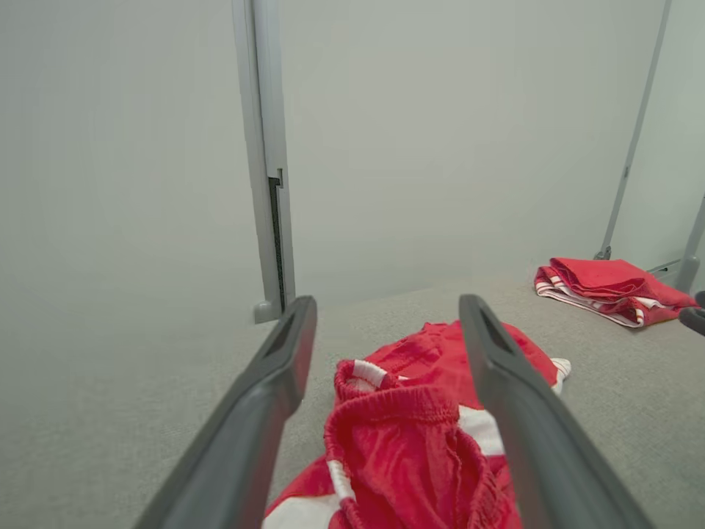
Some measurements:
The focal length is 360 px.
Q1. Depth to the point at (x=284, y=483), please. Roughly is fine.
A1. Looks like 0.23 meters.

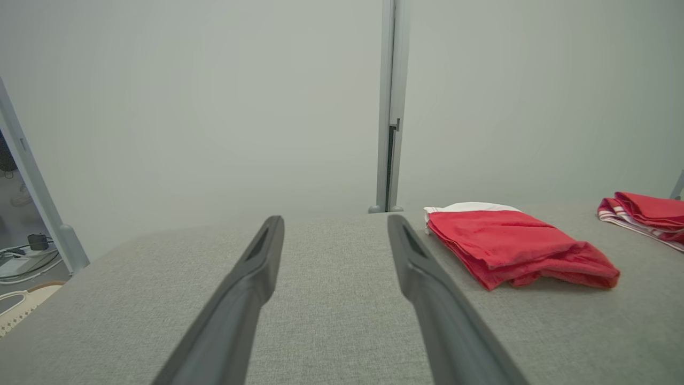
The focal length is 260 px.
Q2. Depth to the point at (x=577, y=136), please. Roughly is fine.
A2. Looks like 0.77 meters.

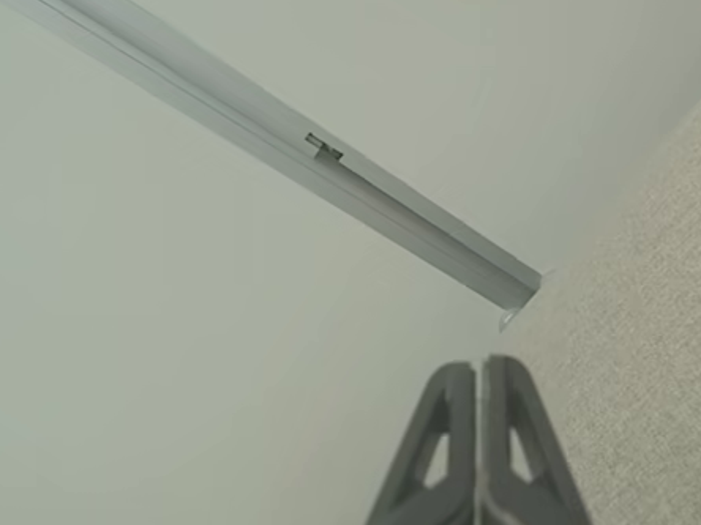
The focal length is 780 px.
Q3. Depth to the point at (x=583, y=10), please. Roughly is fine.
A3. Looks like 0.65 meters.

